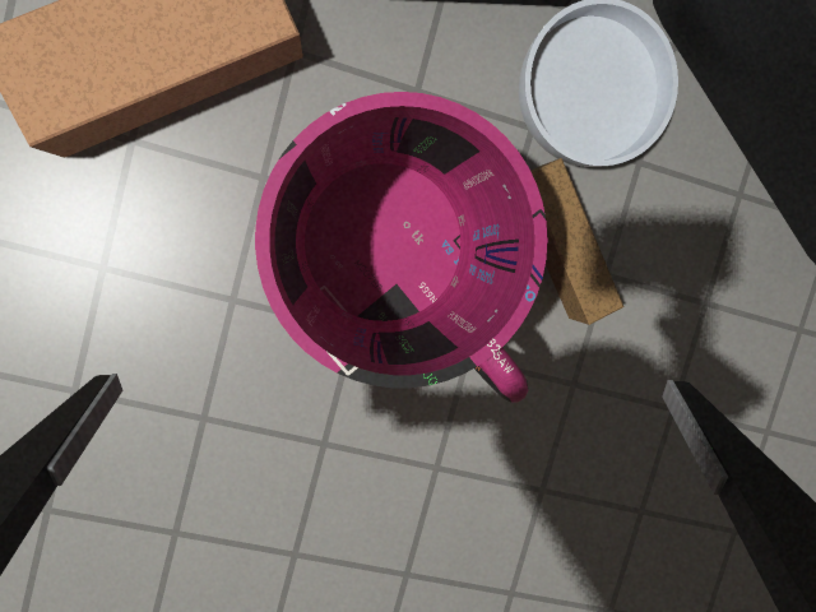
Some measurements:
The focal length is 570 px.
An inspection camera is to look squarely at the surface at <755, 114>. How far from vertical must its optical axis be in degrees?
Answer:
90°
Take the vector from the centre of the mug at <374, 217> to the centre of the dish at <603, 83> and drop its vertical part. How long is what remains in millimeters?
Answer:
110 millimeters
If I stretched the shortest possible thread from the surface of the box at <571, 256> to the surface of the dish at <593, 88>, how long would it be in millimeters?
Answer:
4 millimeters
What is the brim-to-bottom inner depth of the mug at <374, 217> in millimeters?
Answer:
71 millimeters
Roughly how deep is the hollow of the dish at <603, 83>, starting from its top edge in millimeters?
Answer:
10 millimeters
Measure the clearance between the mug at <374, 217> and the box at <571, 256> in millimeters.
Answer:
20 millimeters
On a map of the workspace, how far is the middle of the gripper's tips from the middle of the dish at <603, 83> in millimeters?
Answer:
135 millimeters
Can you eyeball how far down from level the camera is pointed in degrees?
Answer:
80°
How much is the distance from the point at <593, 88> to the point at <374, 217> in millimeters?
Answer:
108 millimeters
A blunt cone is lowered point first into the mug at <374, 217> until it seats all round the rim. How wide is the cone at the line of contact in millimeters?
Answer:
79 millimeters
